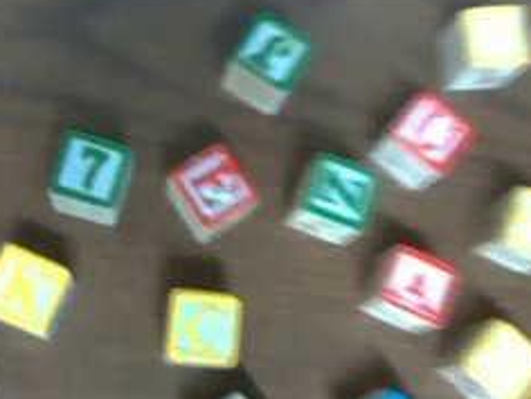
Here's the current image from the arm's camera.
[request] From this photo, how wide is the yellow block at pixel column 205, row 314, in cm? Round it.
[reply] roughly 3 cm
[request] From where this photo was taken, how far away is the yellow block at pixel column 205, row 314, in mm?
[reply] roughly 317 mm
